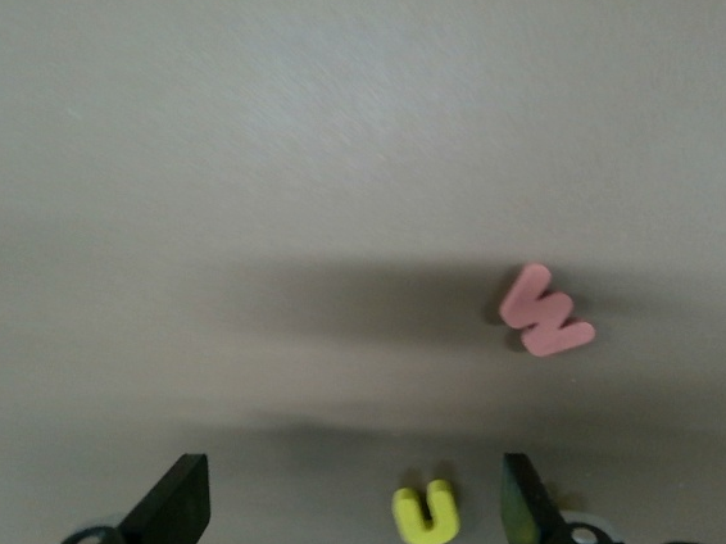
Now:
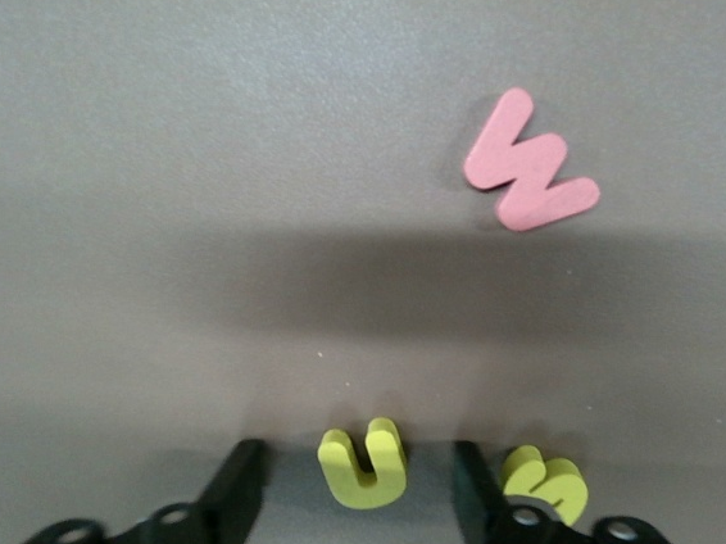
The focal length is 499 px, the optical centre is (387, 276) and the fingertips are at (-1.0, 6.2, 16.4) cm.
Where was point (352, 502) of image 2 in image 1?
[416, 542]
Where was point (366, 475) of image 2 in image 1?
[427, 522]
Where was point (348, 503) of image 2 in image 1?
[413, 543]
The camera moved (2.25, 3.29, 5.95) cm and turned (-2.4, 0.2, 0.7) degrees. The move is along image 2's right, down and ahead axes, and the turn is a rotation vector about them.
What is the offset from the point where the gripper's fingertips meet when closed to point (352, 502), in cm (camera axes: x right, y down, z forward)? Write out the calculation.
Same point in image 1: (416, 542)
Lens distortion: small
With the camera's turn undone = (416, 542) rotated by (2.4, -0.2, -0.7) degrees = (417, 515)
Shift in x = 417 - 352 = 65 px
Pixels from centre = 417 - 387 = 30 px
Depth = (focal length × move right - pixels from centre × move ahead) / shift = (499 × 2.25 - 30 × 5.95) / 65 = (1122.75 - 178.5) / 65 = 944.25 / 65 = 14.5 cm
Right of the camera = (x - centre x) × depth / focal length = (352 - 387) × 14.5 / 499 = -1.0 cm
Down from the camera = (y - centre y) × depth / focal length = (502 - 276) × 14.5 / 499 = 6.6 cm
Offset = (right, down, depth) - fingertips = (-1.0, 6.6, 14.5) - (-1.0, 6.2, 16.4) = (0.0, 0.4, -1.9) cm
Between the fingers? yes
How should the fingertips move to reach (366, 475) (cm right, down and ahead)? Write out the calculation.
Same point in image 1: (427, 522)
Lens distortion: small
With the camera's turn undone = (427, 522) rotated by (2.4, -0.2, -0.7) degrees = (427, 496)
Shift in x = 427 - 366 = 61 px
Pixels from centre = 427 - 387 = 40 px
Depth = (focal length × move right - pixels from centre × move ahead) / shift = (499 × 2.25 - 40 × 5.95) / 61 = (1122.75 - 238) / 61 = 884.75 / 61 = 14.5 cm
Right of the camera = (x - centre x) × depth / focal length = (366 - 387) × 14.5 / 499 = -0.6 cm
Down from the camera = (y - centre y) × depth / focal length = (475 - 276) × 14.5 / 499 = 5.8 cm
Offset = (right, down, depth) - fingertips = (-0.6, 5.8, 14.5) - (-1.0, 6.2, 16.4) = (0.4, -0.4, -1.9) cm
Between the fingers? yes
